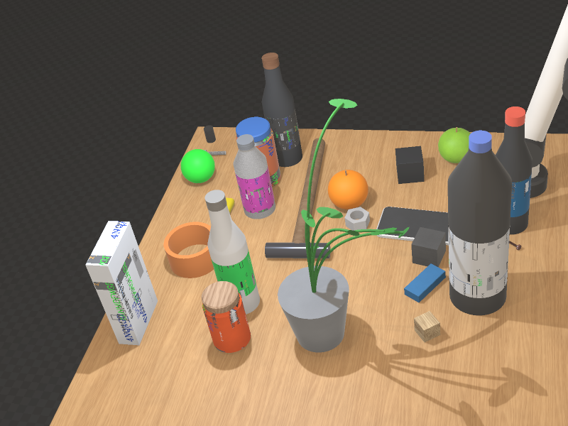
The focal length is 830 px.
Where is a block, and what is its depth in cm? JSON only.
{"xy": [428, 247], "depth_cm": 135.3}
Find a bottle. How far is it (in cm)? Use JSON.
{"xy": [230, 250], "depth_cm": 126.8}
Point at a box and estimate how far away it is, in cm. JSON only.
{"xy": [122, 282], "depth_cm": 127.3}
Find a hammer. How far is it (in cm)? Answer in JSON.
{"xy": [299, 236], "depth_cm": 144.4}
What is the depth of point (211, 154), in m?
1.687
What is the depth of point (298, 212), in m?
1.499
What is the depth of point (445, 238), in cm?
138.3
